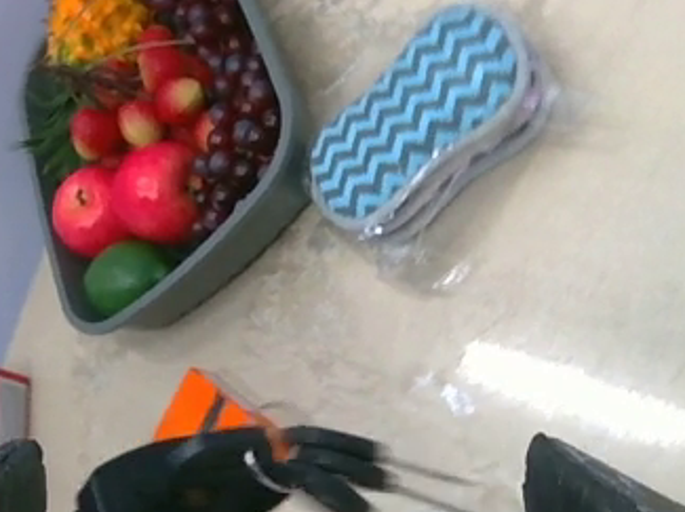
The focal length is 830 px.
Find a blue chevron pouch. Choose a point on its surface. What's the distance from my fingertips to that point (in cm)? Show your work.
Where the fingertips would meet: pixel (280, 454), depth ≈ 14.9 cm
Blue chevron pouch: pixel (431, 121), depth ≈ 47.7 cm
Forward = object depth - fingertip depth = 47.7 - 14.9 = 32.8 cm
Right of the fingertips ≈ 8.3 cm
Down from the fingertips ≈ -15.2 cm
Total distance = sqrt(forward^2 + right^2 + down^2) = sqrt(32.8^2 + 8.3^2 + (-15.2)^2) = 37.1 cm
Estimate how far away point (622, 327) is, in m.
0.437
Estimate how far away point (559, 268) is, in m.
0.468
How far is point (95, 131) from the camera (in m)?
0.642
